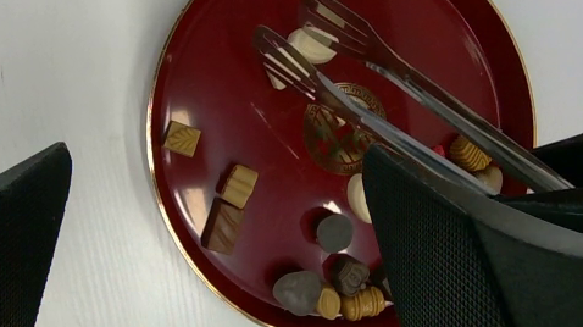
- A person stands in front of the camera, facing it. Which of their hands, left or right, is nearer to the plate near (x=422, y=4)?
- Left
- To slide the plate near (x=422, y=4) away from the centre of the photo, which side of it should I push, right or left?
- Left
